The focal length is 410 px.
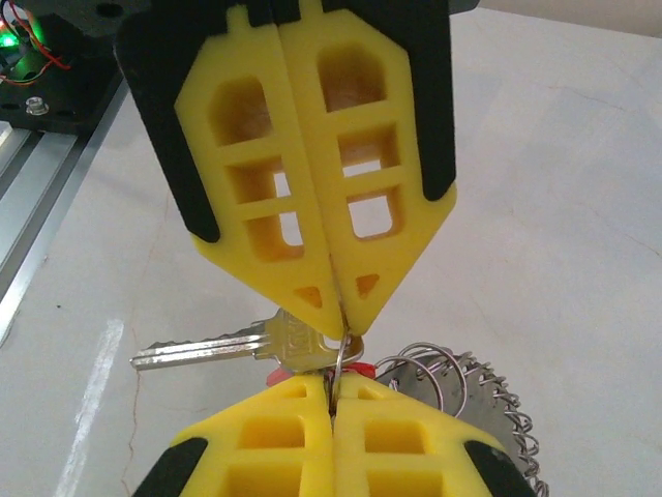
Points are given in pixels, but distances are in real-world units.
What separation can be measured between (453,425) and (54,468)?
0.576ft

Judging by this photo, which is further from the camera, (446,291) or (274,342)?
(446,291)

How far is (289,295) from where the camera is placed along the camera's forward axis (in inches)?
3.24

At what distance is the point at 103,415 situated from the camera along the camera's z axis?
0.179m

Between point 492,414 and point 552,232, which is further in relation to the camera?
point 552,232

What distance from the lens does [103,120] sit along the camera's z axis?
0.965ft

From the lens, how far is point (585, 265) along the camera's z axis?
28.1 cm

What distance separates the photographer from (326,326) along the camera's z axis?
86mm

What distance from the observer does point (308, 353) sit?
89mm

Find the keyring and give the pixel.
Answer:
(340, 362)

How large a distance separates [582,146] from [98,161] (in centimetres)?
40.3

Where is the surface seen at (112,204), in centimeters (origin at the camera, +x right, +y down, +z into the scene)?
(-13.4, -2.7, 24.9)

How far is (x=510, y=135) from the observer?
0.364 m

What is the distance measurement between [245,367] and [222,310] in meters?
0.034

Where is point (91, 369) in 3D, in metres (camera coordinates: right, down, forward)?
(-0.112, 0.057, 0.190)

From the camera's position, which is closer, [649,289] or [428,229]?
[428,229]

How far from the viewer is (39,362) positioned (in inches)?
7.41

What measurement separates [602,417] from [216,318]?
0.697 ft
